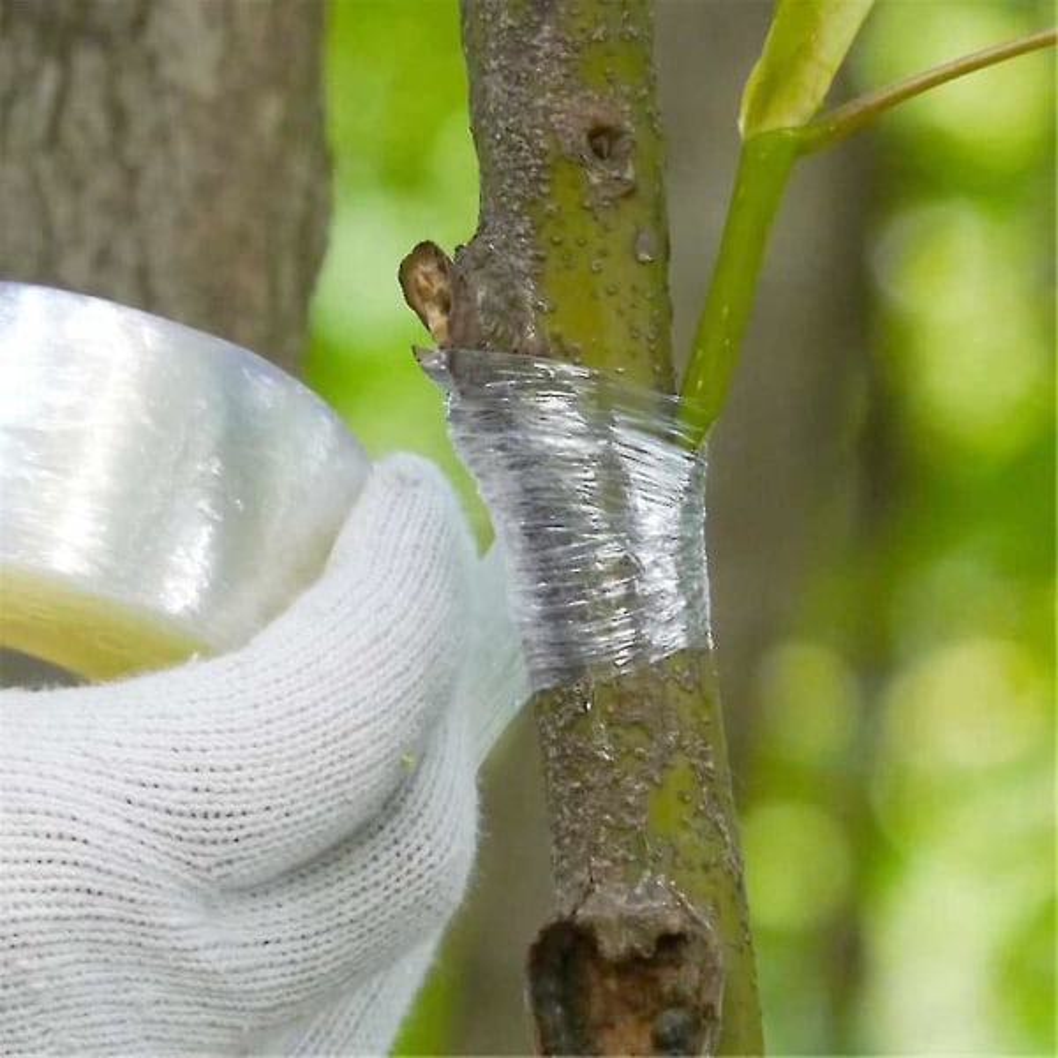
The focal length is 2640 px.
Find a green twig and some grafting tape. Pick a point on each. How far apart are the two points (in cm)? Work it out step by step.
Green twig: at (764, 205), depth ≈ 36.4 cm
Grafting tape: at (586, 508), depth ≈ 37.3 cm
Gap across the image ≈ 4.8 cm
Depth gap = 37.3 − 36.4 = 0.9 cm
Distance = √(gap across the image² + depth gap²) = √(4.8² + 0.9²) = 4.9 cm
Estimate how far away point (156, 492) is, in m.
0.40
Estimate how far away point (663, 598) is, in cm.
37.1
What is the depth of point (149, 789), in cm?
37.6
